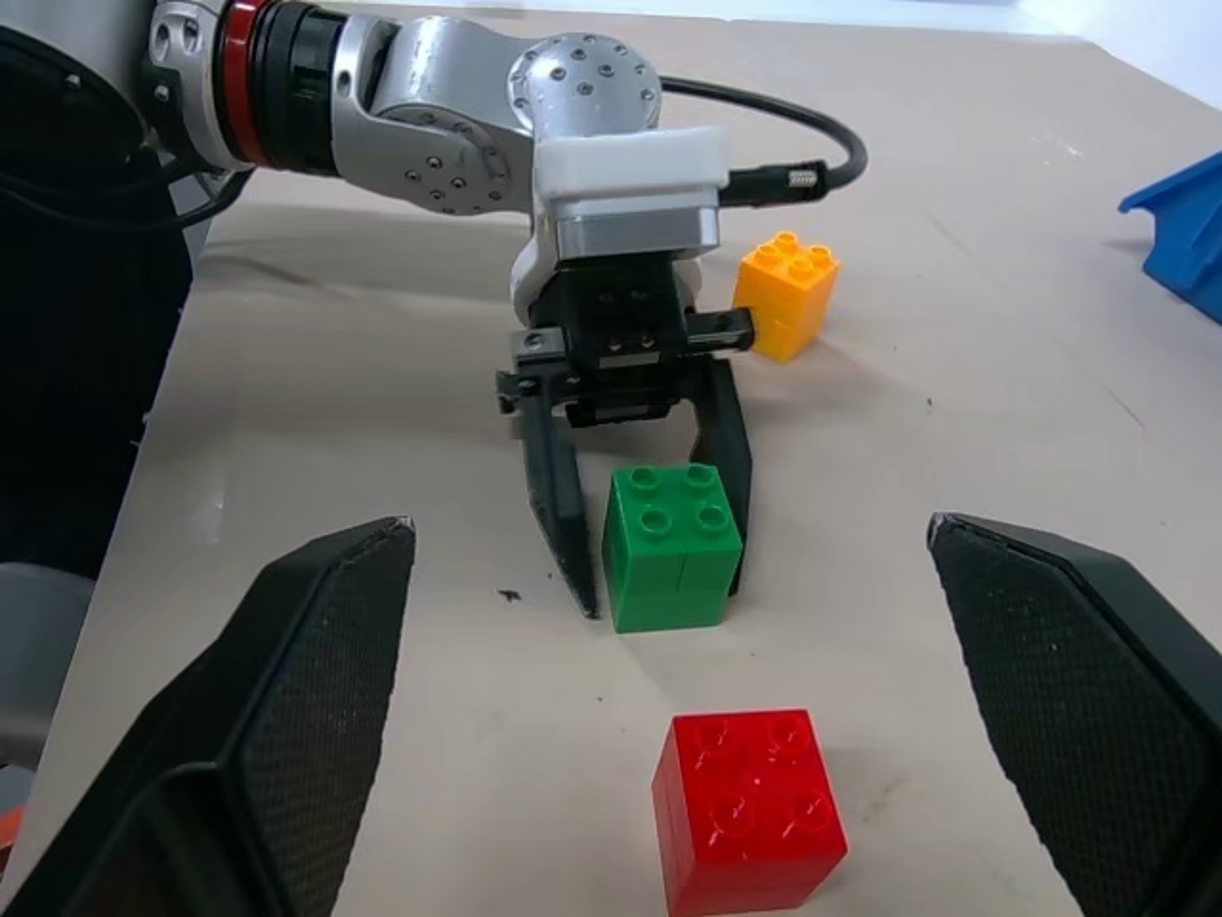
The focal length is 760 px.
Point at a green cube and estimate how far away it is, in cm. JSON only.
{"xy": [673, 545], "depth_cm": 19.6}
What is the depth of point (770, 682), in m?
0.21
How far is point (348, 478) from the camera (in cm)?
24.4
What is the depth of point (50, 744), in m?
0.18
